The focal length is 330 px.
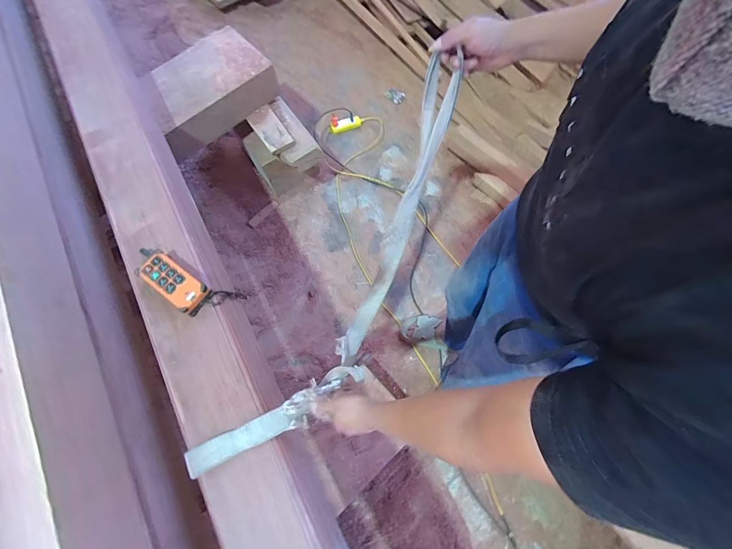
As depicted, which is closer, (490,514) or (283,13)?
(490,514)

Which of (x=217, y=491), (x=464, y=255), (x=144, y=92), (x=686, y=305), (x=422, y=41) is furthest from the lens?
(x=422, y=41)

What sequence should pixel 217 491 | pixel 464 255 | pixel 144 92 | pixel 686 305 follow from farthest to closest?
pixel 464 255, pixel 144 92, pixel 217 491, pixel 686 305

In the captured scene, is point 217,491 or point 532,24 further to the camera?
point 217,491

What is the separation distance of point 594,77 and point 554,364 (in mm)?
431

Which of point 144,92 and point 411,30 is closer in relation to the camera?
point 144,92

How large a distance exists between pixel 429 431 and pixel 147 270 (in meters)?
0.69

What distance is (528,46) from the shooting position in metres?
0.53

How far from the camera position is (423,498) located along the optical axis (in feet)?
4.03

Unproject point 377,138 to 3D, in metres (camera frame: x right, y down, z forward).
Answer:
(0.063, -0.750, 1.820)

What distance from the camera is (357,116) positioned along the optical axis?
184.0cm

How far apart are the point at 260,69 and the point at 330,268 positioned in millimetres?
836

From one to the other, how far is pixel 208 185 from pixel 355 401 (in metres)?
1.47

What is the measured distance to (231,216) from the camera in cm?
161.4

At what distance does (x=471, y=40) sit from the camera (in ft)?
1.81

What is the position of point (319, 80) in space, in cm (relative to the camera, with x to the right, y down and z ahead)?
(-28.2, -117.6, 200.9)

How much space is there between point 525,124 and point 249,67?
1.33 meters

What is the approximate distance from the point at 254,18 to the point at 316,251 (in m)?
1.71

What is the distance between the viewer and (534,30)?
510 millimetres

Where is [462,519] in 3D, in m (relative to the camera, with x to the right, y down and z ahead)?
(0.350, 0.893, 1.207)

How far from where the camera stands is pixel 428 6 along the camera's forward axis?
1971 mm

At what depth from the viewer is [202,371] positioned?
2.419 feet

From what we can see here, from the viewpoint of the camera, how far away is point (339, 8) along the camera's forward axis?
7.339 feet
